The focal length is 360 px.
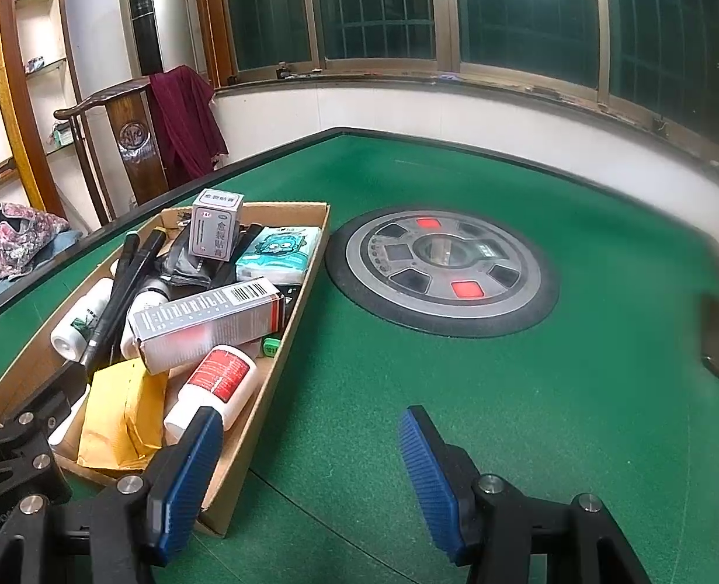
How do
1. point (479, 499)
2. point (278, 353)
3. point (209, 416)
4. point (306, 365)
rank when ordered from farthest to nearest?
point (306, 365)
point (278, 353)
point (209, 416)
point (479, 499)

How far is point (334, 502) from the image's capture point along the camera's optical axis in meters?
0.15

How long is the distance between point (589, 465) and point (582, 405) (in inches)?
1.70

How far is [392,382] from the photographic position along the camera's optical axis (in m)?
0.22

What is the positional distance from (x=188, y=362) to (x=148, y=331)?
30 millimetres

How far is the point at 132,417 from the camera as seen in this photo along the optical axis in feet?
0.48

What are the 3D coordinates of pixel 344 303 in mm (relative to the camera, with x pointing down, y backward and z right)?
(9, -277, -11)

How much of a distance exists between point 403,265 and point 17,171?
188.6cm

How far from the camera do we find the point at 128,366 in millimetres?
172

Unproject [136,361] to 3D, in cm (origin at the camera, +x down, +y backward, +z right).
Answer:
(3.8, -17.4, -12.4)

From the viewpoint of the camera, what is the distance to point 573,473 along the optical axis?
15.7 cm

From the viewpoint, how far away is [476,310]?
267mm

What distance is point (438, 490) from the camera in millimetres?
76

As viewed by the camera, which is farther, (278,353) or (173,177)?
(173,177)

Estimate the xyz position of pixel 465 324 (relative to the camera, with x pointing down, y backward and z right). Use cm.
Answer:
(2.3, -25.5, 7.7)

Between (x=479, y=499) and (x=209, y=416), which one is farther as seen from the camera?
(x=209, y=416)

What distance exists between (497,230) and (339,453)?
0.30m

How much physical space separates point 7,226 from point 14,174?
1.402ft

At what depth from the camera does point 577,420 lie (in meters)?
0.18

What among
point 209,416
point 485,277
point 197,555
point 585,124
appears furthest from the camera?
point 585,124

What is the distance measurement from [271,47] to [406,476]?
1.95m

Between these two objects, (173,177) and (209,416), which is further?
(173,177)

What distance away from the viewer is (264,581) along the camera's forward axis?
0.12 metres
